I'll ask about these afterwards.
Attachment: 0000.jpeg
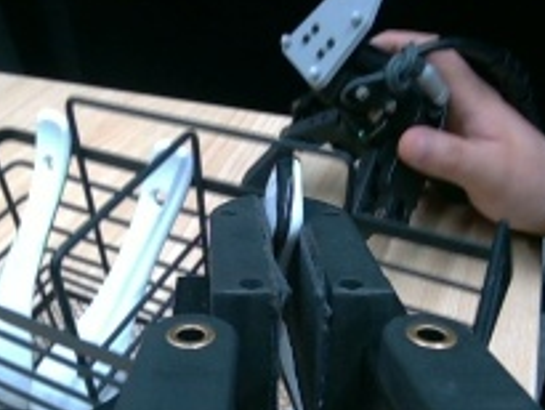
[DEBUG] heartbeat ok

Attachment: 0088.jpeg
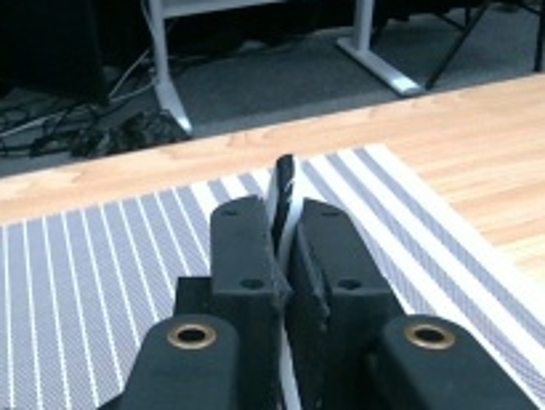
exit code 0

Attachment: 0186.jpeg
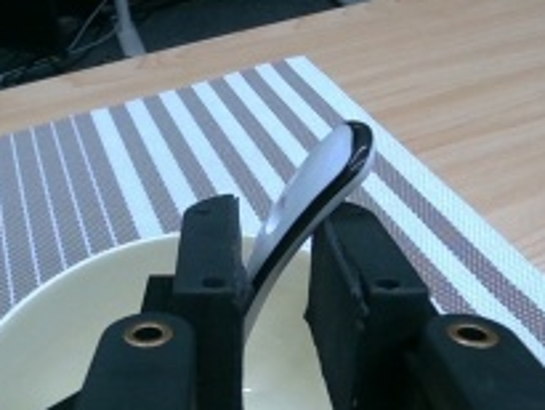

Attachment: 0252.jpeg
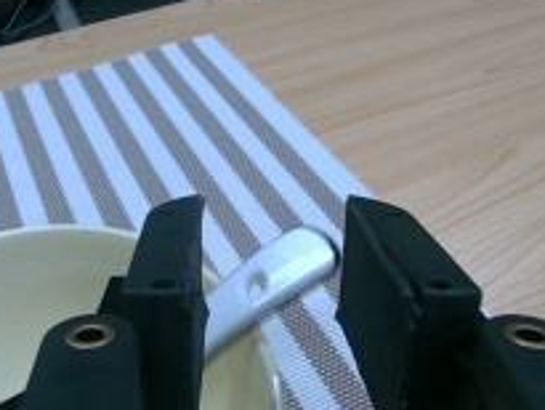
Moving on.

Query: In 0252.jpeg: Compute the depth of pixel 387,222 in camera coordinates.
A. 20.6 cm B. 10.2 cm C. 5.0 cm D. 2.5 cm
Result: B. 10.2 cm
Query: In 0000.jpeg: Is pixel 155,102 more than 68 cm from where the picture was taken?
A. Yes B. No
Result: B. No
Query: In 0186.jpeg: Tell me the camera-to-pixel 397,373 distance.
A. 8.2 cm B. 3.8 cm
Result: A. 8.2 cm
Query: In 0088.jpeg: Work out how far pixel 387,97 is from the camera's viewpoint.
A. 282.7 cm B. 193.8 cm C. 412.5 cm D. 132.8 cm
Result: B. 193.8 cm
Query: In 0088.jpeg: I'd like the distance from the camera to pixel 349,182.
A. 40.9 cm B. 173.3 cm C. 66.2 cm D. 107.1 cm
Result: A. 40.9 cm
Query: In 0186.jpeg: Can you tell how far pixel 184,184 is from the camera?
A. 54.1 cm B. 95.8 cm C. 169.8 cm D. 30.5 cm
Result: D. 30.5 cm
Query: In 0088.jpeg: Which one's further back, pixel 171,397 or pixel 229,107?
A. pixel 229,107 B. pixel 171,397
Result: A. pixel 229,107
